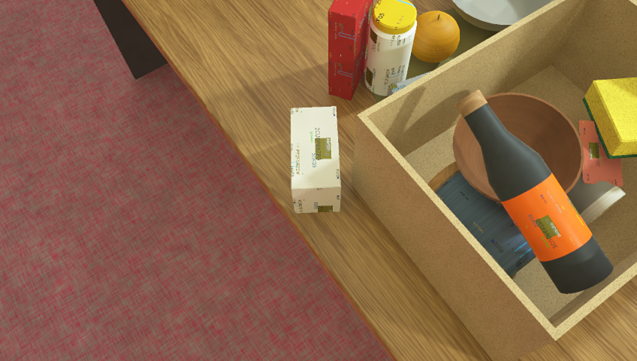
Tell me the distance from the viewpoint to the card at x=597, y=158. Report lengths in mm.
648 mm

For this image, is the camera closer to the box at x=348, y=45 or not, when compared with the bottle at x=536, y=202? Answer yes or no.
No

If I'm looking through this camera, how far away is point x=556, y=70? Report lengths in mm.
804 mm

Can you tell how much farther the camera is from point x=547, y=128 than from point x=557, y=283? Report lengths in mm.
100 mm

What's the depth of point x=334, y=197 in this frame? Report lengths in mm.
658 mm

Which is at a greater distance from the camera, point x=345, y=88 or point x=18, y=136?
Point x=18, y=136

